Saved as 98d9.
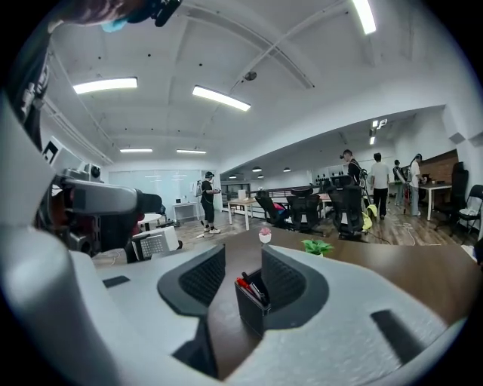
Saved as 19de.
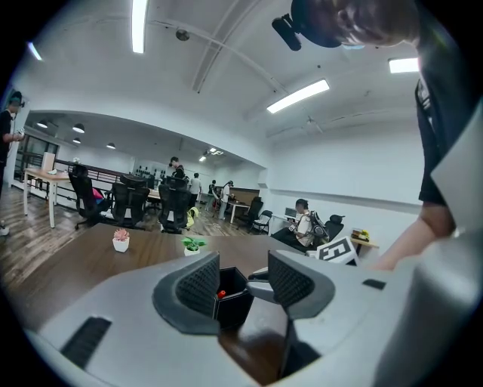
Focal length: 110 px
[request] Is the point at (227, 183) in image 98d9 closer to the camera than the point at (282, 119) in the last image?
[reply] No.
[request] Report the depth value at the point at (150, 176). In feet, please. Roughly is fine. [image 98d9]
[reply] 14 feet.
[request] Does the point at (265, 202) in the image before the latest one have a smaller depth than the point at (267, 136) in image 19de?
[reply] Yes.
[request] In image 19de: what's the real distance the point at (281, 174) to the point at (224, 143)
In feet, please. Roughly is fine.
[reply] 6 feet.
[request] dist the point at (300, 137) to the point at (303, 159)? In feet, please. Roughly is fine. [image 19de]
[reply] 2 feet.
